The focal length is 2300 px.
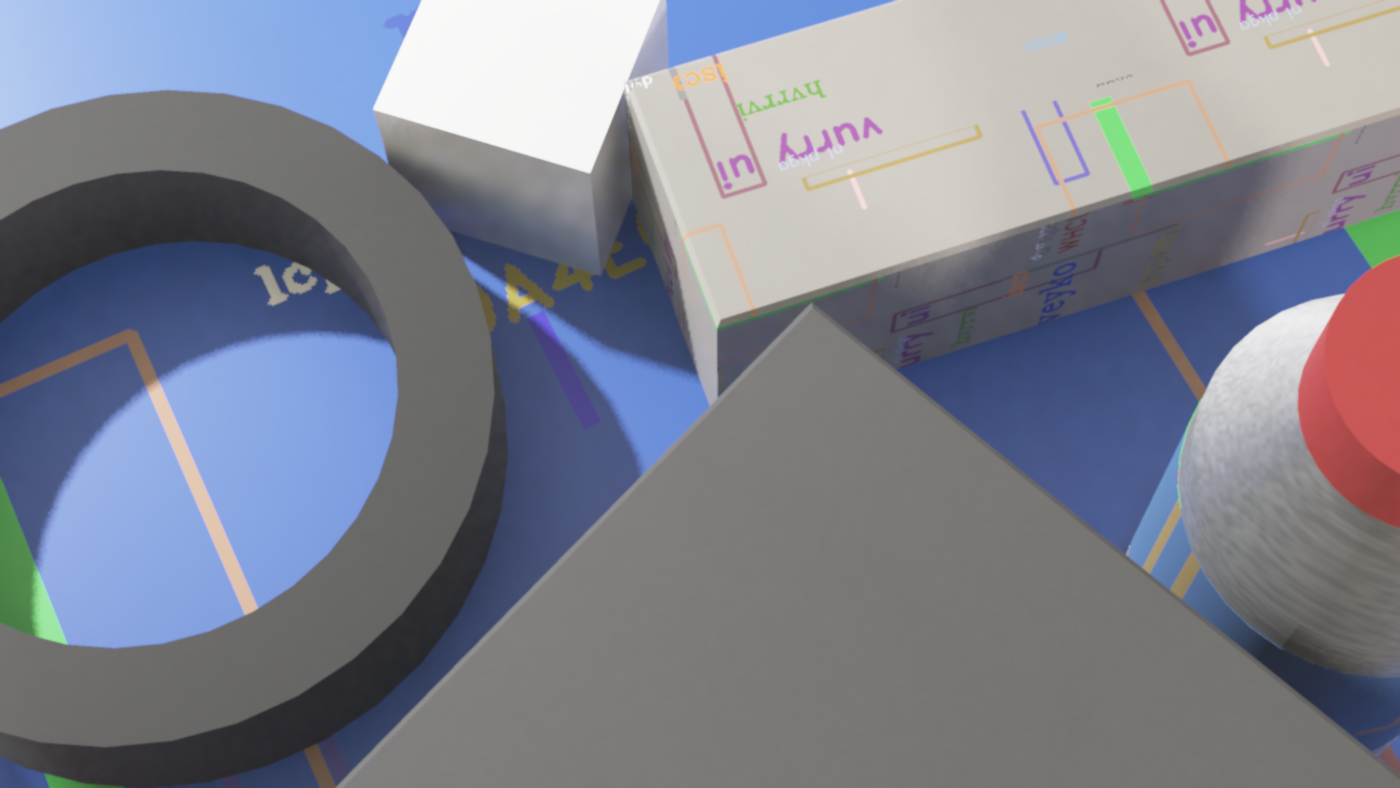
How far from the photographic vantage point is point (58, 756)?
32.4 cm

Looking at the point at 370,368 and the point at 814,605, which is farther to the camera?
the point at 370,368

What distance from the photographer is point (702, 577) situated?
0.26 metres

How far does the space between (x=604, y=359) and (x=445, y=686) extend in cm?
11.8

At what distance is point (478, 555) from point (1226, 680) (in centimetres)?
13.0

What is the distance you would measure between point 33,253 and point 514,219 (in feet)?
0.25

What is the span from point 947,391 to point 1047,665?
112mm

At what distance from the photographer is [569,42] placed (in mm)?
348

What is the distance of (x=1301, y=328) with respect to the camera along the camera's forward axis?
0.28m

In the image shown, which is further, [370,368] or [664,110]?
[370,368]

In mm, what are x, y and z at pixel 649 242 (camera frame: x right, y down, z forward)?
(-8, -24, 372)

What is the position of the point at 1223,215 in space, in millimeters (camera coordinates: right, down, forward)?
(80, -27, 351)

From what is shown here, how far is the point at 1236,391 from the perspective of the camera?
11.09 inches

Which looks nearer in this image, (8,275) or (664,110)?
(664,110)

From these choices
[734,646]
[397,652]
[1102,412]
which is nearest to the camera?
[734,646]

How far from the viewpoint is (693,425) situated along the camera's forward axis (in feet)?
0.88

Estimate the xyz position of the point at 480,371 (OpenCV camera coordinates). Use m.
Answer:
(-0.032, -0.003, 0.338)

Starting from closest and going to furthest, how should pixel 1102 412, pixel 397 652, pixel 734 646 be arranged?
pixel 734 646
pixel 397 652
pixel 1102 412

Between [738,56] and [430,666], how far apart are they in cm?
10.2

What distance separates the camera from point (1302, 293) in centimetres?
36.9

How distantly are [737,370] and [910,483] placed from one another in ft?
0.27

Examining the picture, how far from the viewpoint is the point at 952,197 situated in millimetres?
333

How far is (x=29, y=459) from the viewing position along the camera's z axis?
35.9 centimetres
